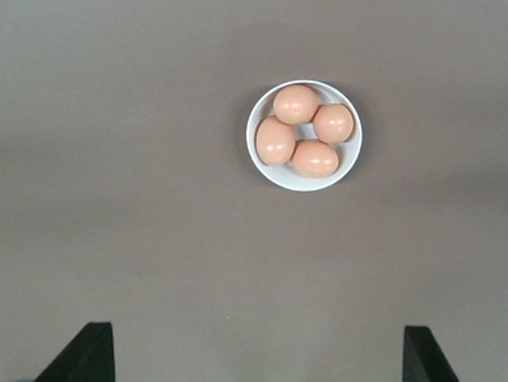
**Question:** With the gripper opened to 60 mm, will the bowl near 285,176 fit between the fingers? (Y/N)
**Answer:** N.

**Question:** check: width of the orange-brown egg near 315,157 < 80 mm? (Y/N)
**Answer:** Y.

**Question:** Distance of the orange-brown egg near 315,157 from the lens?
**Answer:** In camera coordinates, the orange-brown egg near 315,157 has a depth of 513 mm.

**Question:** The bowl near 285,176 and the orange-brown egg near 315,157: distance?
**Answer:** The straight-line distance between the bowl near 285,176 and the orange-brown egg near 315,157 is 43 mm.

